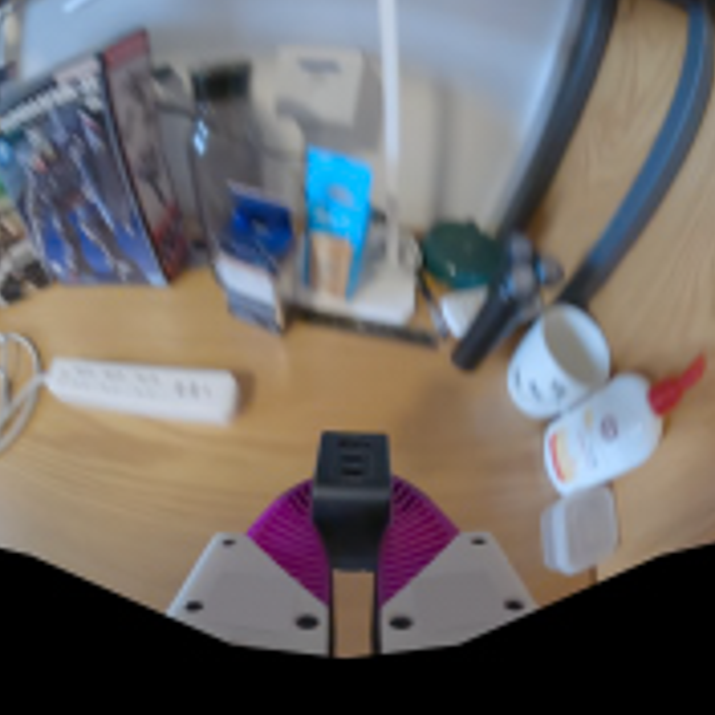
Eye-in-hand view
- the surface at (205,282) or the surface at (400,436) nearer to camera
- The surface at (400,436).
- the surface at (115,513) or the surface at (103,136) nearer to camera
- The surface at (103,136).
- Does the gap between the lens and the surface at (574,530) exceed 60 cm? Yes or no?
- No.
